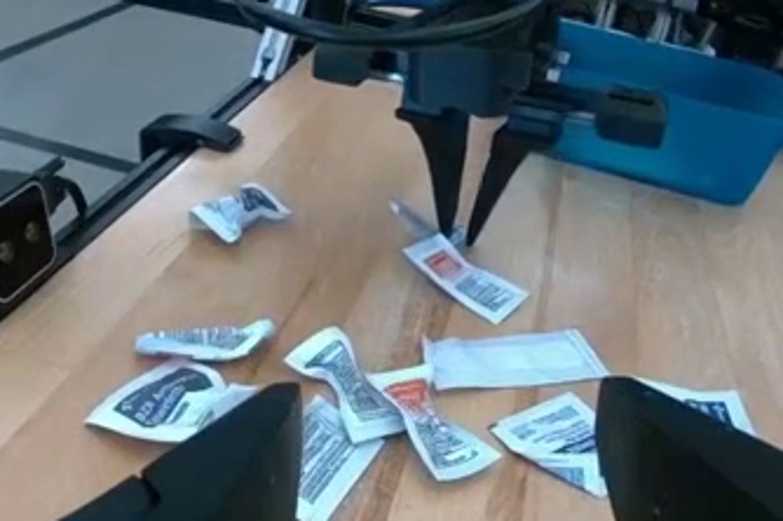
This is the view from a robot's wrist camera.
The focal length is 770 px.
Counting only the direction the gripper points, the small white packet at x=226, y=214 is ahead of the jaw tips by 29 centimeters.
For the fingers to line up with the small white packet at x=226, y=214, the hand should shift 9 centimeters to the left.
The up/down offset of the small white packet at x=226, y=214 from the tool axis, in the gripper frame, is 6 centimeters down.
